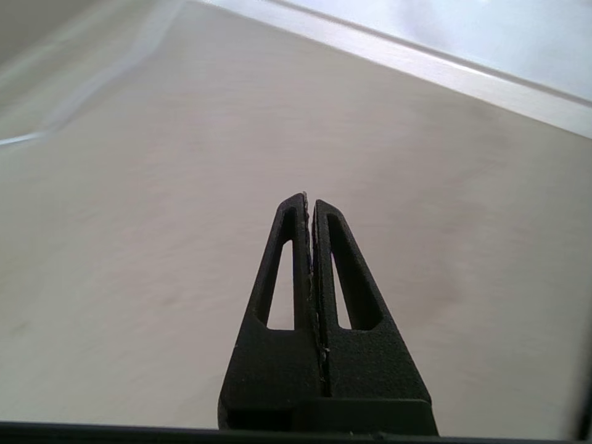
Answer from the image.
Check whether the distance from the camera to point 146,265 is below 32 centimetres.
no
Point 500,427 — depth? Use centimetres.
around 35.3 centimetres
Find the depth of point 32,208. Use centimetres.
around 47.4 centimetres
